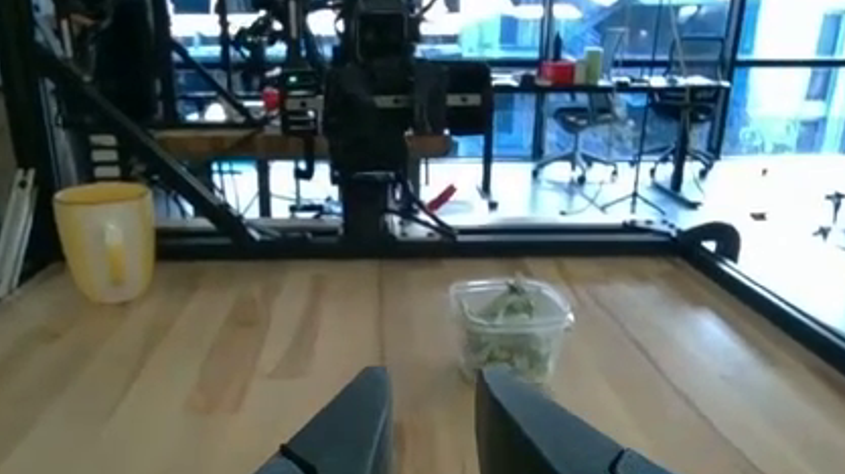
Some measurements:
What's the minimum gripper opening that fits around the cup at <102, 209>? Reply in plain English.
The physical width of the cup at <102, 209> comes out to 7.9 cm.
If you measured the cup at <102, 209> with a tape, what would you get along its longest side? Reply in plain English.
In the real world, the longest dimension of the cup at <102, 209> is about 11.7 cm.
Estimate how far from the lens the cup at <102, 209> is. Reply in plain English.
Looking through the camera, the cup at <102, 209> is about 58.6 cm away.
